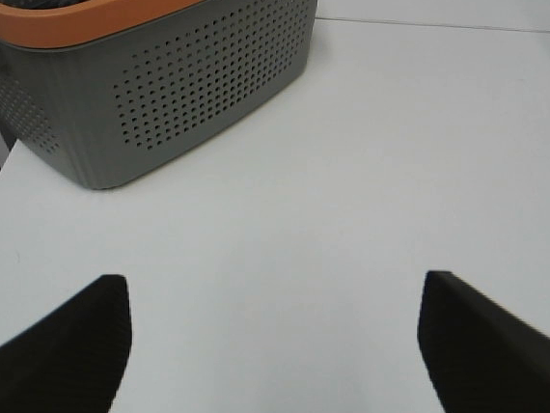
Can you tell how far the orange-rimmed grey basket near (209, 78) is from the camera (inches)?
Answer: 17.7 in
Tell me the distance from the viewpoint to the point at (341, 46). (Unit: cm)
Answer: 65.0 cm
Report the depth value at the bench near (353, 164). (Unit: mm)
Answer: 508 mm
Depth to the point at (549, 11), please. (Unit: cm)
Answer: 74.4 cm
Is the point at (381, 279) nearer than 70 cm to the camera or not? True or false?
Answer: True
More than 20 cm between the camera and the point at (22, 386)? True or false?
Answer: False
